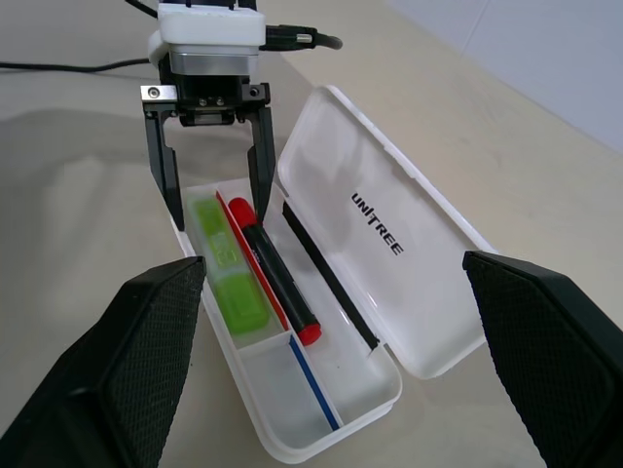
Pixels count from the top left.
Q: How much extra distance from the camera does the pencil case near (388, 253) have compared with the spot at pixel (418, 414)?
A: 4.4 cm.
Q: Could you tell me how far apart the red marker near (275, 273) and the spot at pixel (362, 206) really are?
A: 8.0 cm.
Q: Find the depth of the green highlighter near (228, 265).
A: 26.9 cm.
